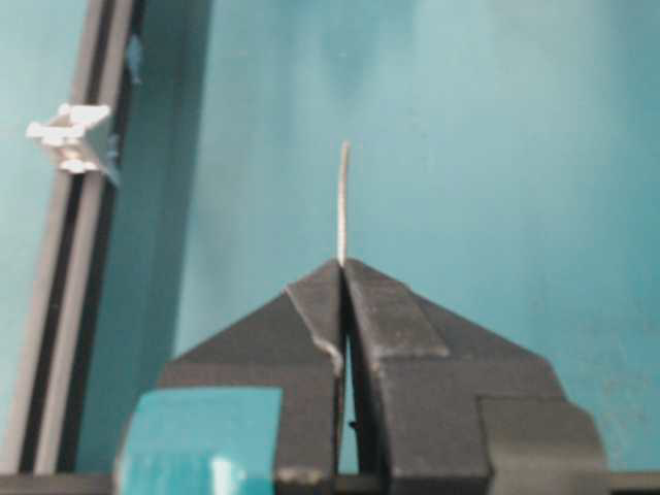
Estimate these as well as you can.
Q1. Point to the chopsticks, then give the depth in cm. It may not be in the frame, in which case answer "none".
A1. none

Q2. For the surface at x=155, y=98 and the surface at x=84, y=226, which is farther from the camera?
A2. The surface at x=155, y=98.

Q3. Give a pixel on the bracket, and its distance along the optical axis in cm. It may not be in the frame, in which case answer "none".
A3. x=72, y=137, 24.1 centimeters

